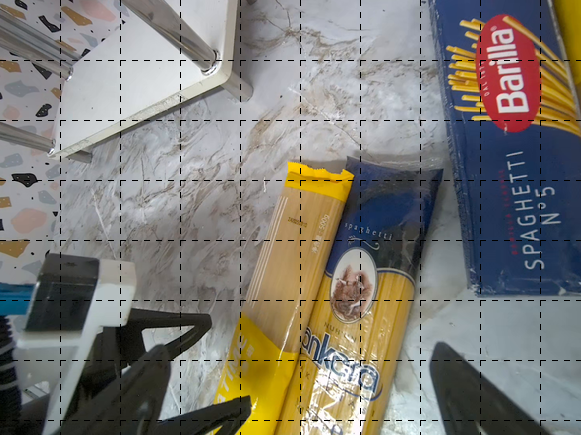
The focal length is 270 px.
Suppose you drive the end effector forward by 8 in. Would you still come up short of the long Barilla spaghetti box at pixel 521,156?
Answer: No.
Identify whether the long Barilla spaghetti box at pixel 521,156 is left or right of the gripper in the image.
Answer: Right.
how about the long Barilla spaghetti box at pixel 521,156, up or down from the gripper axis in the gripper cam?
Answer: Up.
